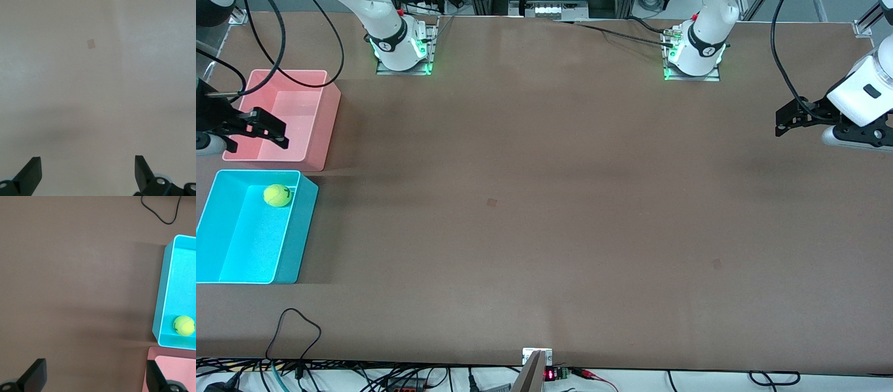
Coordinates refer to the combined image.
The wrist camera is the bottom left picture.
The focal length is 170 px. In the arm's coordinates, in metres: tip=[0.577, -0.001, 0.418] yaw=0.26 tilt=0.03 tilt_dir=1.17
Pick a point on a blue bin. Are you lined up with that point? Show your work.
Blue bin: at (163, 292)
Going straight down, the gripper lands at: (102, 308)
Error right in the image ≈ 0.187 m
Error up in the image ≈ 0.053 m
Image right, in the arm's axes = (cos(yaw), sin(yaw)) = (cos(0.26), sin(0.26)) = (0.966, 0.257)
Image up, in the arm's axes = (-sin(yaw), cos(yaw)) = (-0.257, 0.966)
Move = error right × image right + error up × image up = 0.187 × (0.966, 0.257) + 0.053 × (-0.257, 0.966) = (0.167, 0.099) m
New position = tip + move = (0.577, -0.001) + (0.167, 0.099) = (0.744, 0.098) m
Distance to move = √(0.167² + 0.099²) = 0.194 m
Lined up (within 0.02 m)? 0.194 ≥ 0.02, so no
